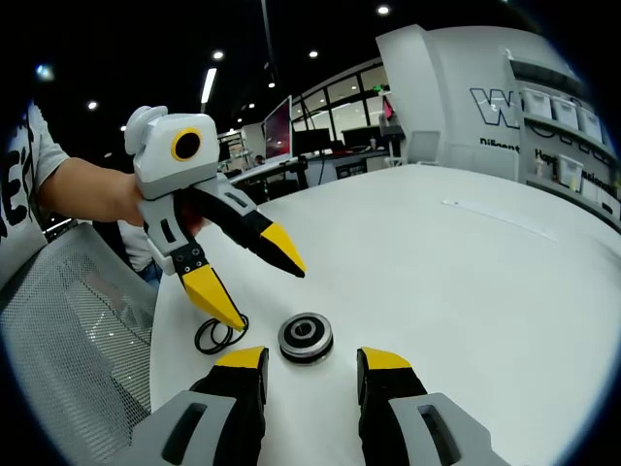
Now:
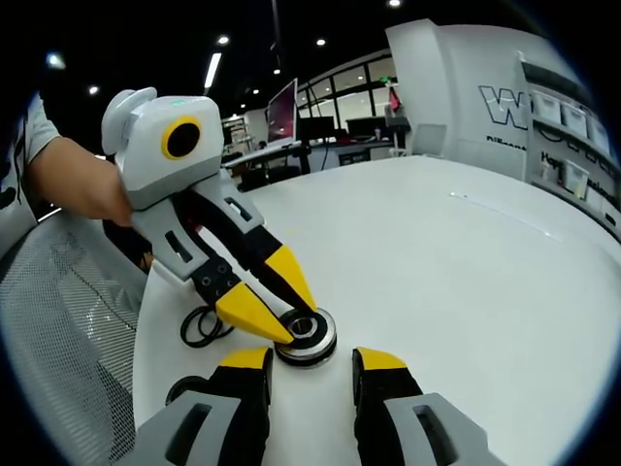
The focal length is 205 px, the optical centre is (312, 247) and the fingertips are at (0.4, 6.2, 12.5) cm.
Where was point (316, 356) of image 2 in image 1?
[314, 354]
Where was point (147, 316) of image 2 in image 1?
[161, 323]
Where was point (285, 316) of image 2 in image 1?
[290, 321]
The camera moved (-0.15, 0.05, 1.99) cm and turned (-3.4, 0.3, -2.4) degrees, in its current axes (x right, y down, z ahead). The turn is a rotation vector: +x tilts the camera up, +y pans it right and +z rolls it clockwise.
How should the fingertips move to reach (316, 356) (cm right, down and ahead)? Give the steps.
Same point in image 1: (314, 354)
Lens distortion: small
With the camera's turn undone = (314, 354) rotated by (3.4, -0.3, 2.4) degrees = (309, 339)
Shift in y = 339 - 356 = -17 px
Pixels from centre = 339 - 247 = 92 px
Depth = (focal length · move down - pixels from centre · move ahead) / shift = (205 · 0.05 - 92 · 1.99) / (-17) = (10.25 - 183.08) / (-17) = -172.83 / (-17) = 10.2 cm
Right of the camera ≈ 0.2 cm
Down from the camera ≈ 6.0 cm
Offset = (right, down, depth) - fingertips = (0.2, 6.0, 10.2) - (0.4, 6.2, 12.5) = (-0.2, -0.2, -2.3) cm
Is that point where the fingertips would close? yes
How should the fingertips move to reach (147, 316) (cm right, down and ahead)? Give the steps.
Same point in image 1: (161, 323)
Lens distortion: too large to triangulate
Depth ≈ 16.9 cm
Right of the camera ≈ -18.8 cm
Down from the camera ≈ 7.9 cm
Offset = (right, down, depth) - fingertips = (-18.8, 7.9, 16.9) - (0.4, 6.2, 12.5) = (-19.2, 1.7, 4.4) cm
Is that point where the fingertips would close? no
